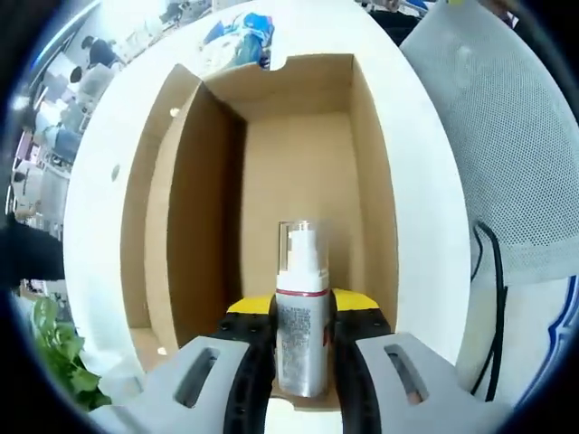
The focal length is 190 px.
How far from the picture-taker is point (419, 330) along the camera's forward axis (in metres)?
0.156

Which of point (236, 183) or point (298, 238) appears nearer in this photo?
point (298, 238)

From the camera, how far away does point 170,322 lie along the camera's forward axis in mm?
103

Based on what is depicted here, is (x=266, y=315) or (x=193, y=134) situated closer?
(x=266, y=315)

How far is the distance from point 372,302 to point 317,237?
0.048 m

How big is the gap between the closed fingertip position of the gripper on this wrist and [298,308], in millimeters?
29

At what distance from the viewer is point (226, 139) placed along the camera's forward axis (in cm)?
20.0

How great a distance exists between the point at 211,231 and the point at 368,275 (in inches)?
6.07

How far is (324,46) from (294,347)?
0.408m

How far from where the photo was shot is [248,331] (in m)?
0.067

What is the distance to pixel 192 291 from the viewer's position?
0.131m

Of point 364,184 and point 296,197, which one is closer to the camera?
point 364,184

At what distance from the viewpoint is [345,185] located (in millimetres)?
195

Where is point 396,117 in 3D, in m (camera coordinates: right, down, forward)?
(0.130, -0.120, 0.207)

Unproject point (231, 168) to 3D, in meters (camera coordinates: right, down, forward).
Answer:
(-0.077, -0.048, 0.211)

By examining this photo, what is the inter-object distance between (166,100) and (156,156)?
0.099 meters

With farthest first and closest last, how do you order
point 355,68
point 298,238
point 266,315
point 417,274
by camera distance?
point 417,274, point 355,68, point 298,238, point 266,315

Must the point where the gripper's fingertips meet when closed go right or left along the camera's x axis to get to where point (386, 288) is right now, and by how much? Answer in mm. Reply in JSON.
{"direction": "right", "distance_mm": 64}

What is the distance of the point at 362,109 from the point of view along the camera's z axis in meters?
0.147

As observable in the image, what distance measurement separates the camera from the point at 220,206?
0.189 metres

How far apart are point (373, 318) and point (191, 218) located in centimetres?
14.8

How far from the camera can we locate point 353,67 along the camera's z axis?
13.9 centimetres

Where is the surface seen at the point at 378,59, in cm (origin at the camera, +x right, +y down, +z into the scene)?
(13.9, -25.9, 23.2)

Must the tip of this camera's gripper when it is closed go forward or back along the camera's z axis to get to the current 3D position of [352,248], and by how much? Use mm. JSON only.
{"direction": "forward", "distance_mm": 58}

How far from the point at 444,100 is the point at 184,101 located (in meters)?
0.373

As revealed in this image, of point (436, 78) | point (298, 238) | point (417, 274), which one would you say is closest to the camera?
point (298, 238)

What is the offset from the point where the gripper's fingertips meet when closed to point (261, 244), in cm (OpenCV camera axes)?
(-3.5, -1.4, 7.0)
